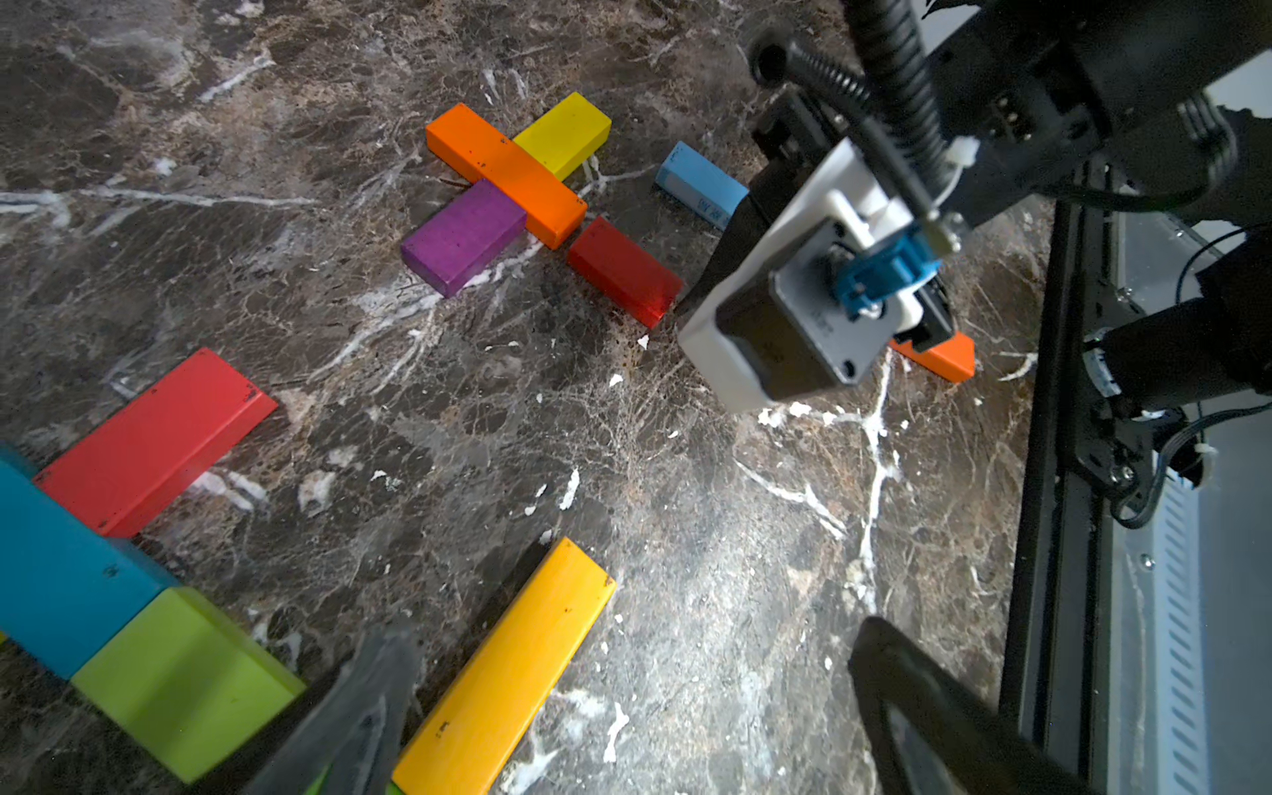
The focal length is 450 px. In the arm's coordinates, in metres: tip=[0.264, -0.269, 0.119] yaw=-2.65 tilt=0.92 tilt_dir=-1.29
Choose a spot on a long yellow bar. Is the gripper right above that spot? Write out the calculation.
Long yellow bar: at (501, 667)
Spot straight below the gripper: (563, 619)
Gap right in the picture ≈ -0.021 m
Gap up in the picture ≈ -0.015 m
Picture right, in the arm's axes = (cos(yaw), sin(yaw)) = (cos(-2.65), sin(-2.65)) = (-0.882, -0.472)
Picture up, in the arm's axes = (-sin(yaw), cos(yaw)) = (0.472, -0.882)
Move = gap right × picture right + gap up × picture up = -0.021 × (-0.882, -0.472) + (-0.015) × (0.472, -0.882) = (0.011, 0.023) m
New position = tip + move = (0.264, -0.269) + (0.011, 0.023) = (0.275, -0.246) m
Distance to move = √(0.011² + 0.023²) = 0.025 m
Lined up (within 0.02 m)? 0.025 ≥ 0.02, so no
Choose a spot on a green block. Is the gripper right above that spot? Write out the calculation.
Green block: at (183, 677)
Spot straight below the gripper: (563, 619)
Gap right in the picture ≈ -0.118 m
Gap up in the picture ≈ -0.014 m
Picture right, in the arm's axes = (cos(yaw), sin(yaw)) = (cos(-2.65), sin(-2.65)) = (-0.882, -0.472)
Picture up, in the arm's axes = (-sin(yaw), cos(yaw)) = (0.472, -0.882)
Move = gap right × picture right + gap up × picture up = -0.118 × (-0.882, -0.472) + (-0.014) × (0.472, -0.882) = (0.097, 0.068) m
New position = tip + move = (0.264, -0.269) + (0.097, 0.068) = (0.361, -0.201) m
Distance to move = √(0.097² + 0.068²) = 0.118 m
Lined up (within 0.02 m)? 0.118 ≥ 0.02, so no
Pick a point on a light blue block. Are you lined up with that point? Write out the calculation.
Light blue block: at (700, 183)
Spot straight below the gripper: (563, 619)
Gap right in the picture ≈ 0.074 m
Gap up in the picture ≈ 0.231 m
Picture right, in the arm's axes = (cos(yaw), sin(yaw)) = (cos(-2.65), sin(-2.65)) = (-0.882, -0.472)
Picture up, in the arm's axes = (-sin(yaw), cos(yaw)) = (0.472, -0.882)
Move = gap right × picture right + gap up × picture up = 0.074 × (-0.882, -0.472) + 0.231 × (0.472, -0.882) = (0.044, -0.239) m
New position = tip + move = (0.264, -0.269) + (0.044, -0.239) = (0.308, -0.508) m
Distance to move = √(0.044² + (-0.239)²) = 0.243 m
Lined up (within 0.02 m)? 0.243 ≥ 0.02, so no
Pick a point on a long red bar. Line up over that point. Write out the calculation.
Long red bar: at (154, 442)
Spot straight below the gripper: (563, 619)
Gap right in the picture ≈ -0.148 m
Gap up in the picture ≈ 0.054 m
Picture right, in the arm's axes = (cos(yaw), sin(yaw)) = (cos(-2.65), sin(-2.65)) = (-0.882, -0.472)
Picture up, in the arm's axes = (-sin(yaw), cos(yaw)) = (0.472, -0.882)
Move = gap right × picture right + gap up × picture up = -0.148 × (-0.882, -0.472) + 0.054 × (0.472, -0.882) = (0.156, 0.022) m
New position = tip + move = (0.264, -0.269) + (0.156, 0.022) = (0.420, -0.247) m
Distance to move = √(0.156² + 0.022²) = 0.158 m
Lined up before moving (within 0.02 m)? 0.158 ≥ 0.02, so no
